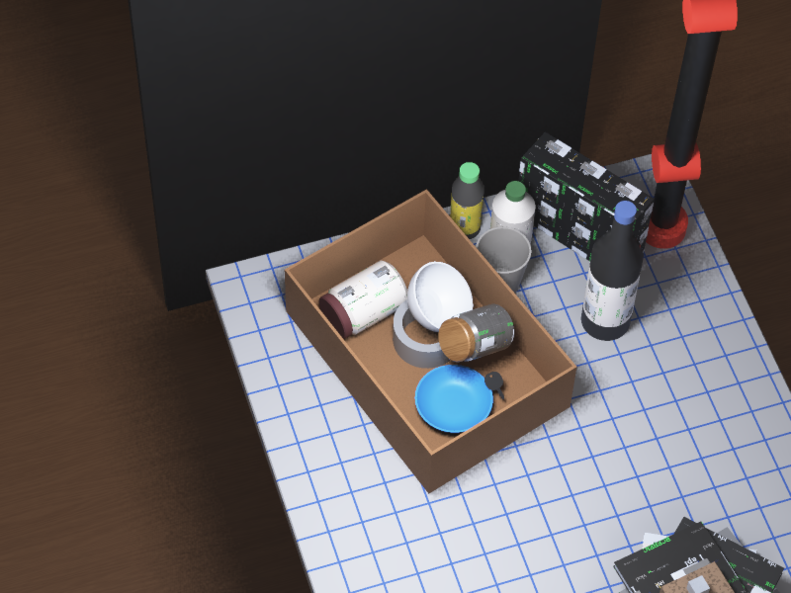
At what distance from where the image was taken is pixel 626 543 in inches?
132.03

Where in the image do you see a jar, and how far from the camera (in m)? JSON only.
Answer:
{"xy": [364, 298], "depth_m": 3.474}

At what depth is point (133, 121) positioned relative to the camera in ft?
14.913

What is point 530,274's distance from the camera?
3597 millimetres

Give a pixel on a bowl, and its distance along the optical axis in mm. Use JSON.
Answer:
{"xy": [453, 398], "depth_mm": 3468}

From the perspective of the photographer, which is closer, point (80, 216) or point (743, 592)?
point (743, 592)

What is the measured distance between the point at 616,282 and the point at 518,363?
216 millimetres

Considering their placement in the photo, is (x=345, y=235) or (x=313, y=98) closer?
(x=345, y=235)

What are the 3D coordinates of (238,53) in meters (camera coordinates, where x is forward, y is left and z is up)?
(3.741, 0.254, 0.393)

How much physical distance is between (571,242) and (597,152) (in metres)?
0.949

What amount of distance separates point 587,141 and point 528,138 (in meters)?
0.349

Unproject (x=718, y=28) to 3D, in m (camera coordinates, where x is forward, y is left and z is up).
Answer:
(3.163, -0.442, 0.367)

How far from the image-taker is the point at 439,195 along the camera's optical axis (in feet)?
14.040

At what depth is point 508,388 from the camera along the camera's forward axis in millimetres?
3484

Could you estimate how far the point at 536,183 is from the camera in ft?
11.647

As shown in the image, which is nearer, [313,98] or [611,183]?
[611,183]

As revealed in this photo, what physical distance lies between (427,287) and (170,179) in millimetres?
669

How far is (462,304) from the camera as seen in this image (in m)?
3.491

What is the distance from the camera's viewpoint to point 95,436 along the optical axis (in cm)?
416.9
